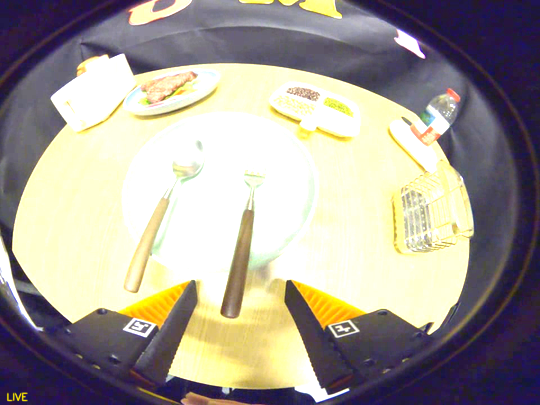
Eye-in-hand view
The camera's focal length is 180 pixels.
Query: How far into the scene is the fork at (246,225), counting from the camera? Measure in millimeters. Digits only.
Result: 161
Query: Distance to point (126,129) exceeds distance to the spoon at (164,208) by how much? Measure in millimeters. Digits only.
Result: 71
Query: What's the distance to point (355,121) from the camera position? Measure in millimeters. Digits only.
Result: 271
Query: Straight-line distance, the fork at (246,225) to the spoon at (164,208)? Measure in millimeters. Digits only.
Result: 81
